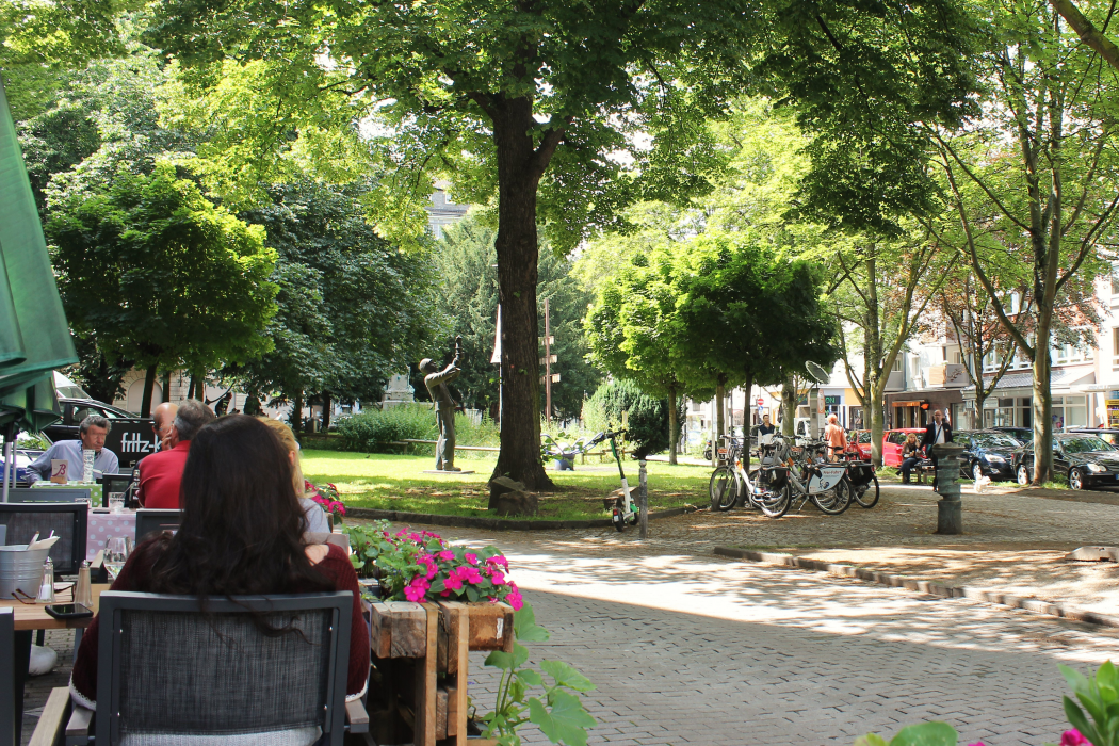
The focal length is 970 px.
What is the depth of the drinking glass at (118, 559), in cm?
473.8
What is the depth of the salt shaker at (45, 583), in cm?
407.8
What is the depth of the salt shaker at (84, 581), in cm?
397.5
